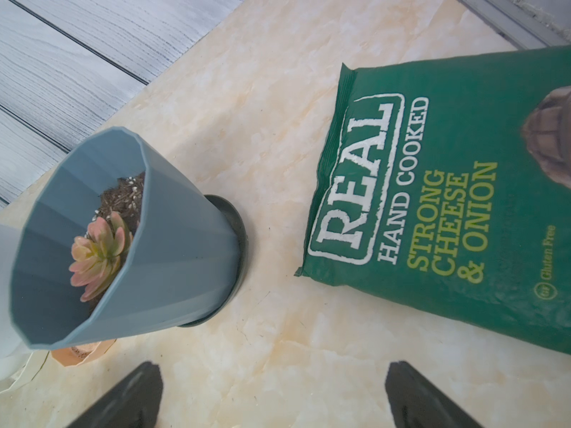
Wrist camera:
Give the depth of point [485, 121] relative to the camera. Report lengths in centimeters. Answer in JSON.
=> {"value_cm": 16.6}
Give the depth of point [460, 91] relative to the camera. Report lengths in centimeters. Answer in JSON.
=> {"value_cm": 18.1}
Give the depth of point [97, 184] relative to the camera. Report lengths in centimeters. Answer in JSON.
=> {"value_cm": 20.0}
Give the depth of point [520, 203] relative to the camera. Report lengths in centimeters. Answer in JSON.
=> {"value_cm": 14.1}
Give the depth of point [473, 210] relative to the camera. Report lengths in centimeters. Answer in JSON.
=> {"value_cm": 14.9}
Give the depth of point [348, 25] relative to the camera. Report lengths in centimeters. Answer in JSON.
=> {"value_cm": 28.0}
